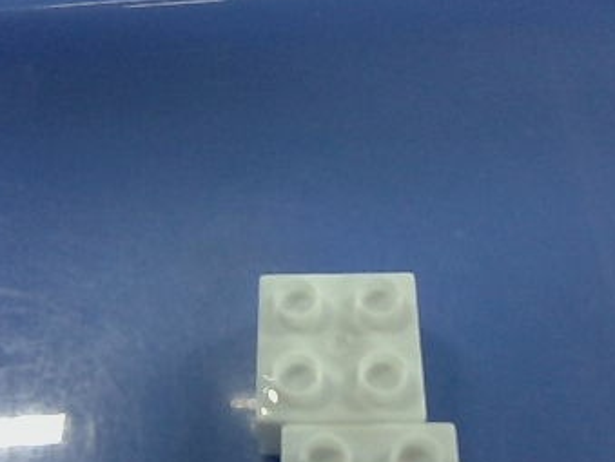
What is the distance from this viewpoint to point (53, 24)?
0.24 metres

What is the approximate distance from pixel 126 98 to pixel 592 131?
123 millimetres

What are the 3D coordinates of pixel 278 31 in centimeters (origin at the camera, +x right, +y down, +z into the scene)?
(-0.8, -5.7, 24.2)

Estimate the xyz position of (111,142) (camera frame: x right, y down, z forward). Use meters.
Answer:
(-0.051, -0.023, 0.220)

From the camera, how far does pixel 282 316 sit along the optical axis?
0.543 ft

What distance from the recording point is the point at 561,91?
226 mm

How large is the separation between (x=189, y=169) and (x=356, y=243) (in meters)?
0.05

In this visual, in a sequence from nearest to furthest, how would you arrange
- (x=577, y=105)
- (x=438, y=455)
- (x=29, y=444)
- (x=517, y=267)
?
(x=438, y=455) → (x=29, y=444) → (x=517, y=267) → (x=577, y=105)

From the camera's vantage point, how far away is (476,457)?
0.17m

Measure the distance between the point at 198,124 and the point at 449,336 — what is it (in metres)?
0.09

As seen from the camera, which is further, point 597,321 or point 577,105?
point 577,105

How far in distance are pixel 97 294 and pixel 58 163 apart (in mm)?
41

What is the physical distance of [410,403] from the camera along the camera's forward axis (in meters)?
0.16

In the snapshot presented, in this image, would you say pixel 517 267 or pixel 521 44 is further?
pixel 521 44

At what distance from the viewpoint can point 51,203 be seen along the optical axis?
0.21 meters

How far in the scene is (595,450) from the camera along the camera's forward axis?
6.74 inches

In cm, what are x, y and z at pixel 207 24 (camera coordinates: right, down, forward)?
(-2.9, -5.9, 24.4)

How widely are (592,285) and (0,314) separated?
0.444 ft

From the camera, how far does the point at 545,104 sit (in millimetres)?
224

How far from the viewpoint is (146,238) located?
20.3cm

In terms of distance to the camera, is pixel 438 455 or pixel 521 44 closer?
pixel 438 455

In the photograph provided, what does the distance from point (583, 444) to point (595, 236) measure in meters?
0.05

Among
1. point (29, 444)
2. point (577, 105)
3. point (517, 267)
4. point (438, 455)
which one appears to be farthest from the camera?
point (577, 105)
